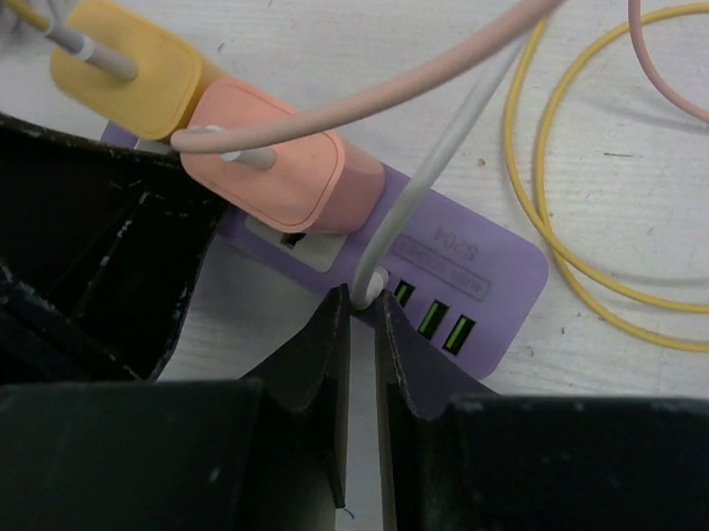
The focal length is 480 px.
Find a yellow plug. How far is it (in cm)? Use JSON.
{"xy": [152, 105], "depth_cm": 12.2}
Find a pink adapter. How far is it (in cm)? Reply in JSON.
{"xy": [312, 182], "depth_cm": 11.4}
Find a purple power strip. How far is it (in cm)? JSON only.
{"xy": [462, 262], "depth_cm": 15.6}
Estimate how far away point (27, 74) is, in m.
0.210
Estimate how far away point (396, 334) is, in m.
0.105
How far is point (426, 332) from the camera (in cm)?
15.5
